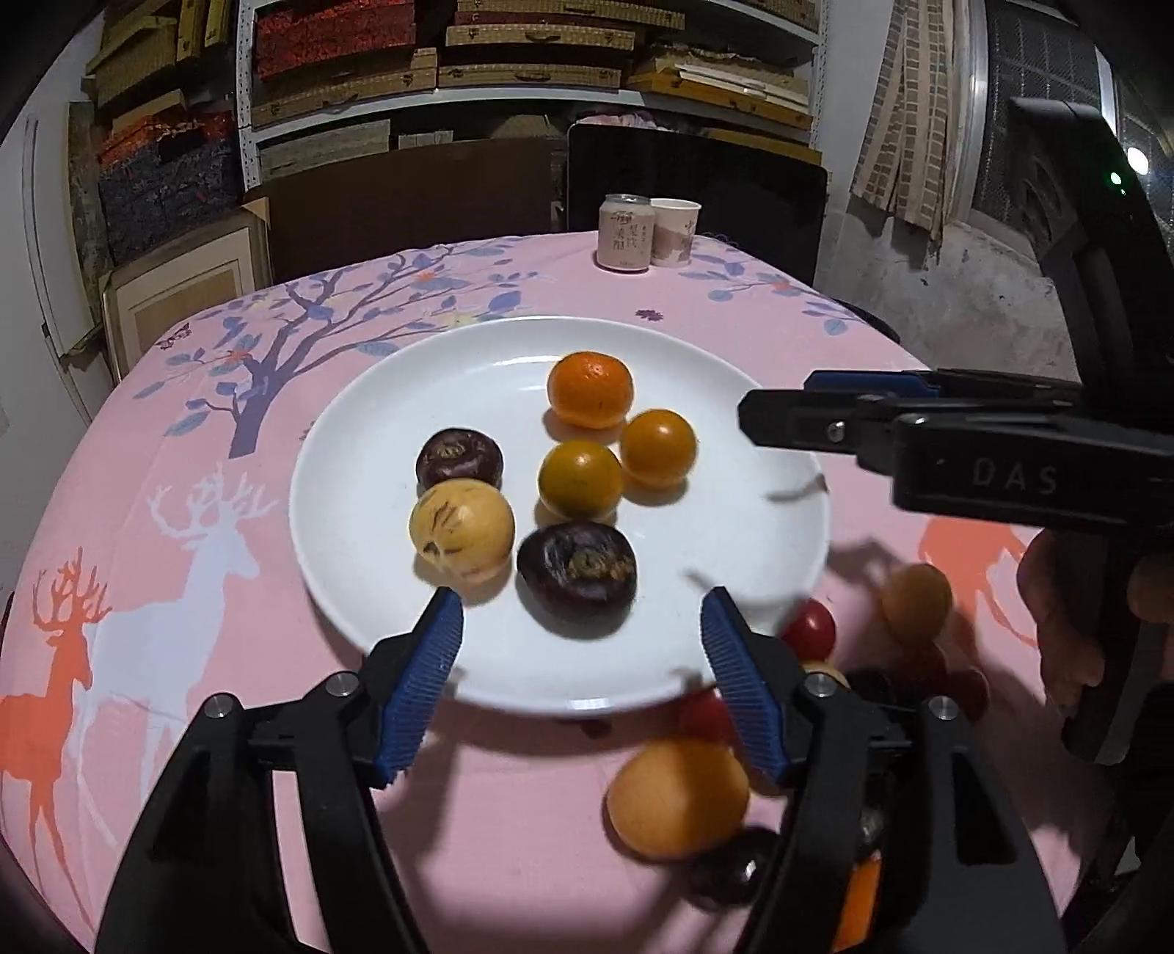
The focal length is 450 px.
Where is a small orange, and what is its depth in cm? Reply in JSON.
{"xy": [588, 385], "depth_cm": 22.5}
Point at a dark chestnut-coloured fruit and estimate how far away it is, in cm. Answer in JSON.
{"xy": [577, 568], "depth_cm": 16.2}
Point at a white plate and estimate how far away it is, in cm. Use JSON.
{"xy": [748, 528], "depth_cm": 20.5}
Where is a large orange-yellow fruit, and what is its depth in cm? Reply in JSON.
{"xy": [679, 800], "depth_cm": 10.4}
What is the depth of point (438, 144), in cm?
94.0
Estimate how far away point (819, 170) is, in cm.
117.5
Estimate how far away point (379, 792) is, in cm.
12.0
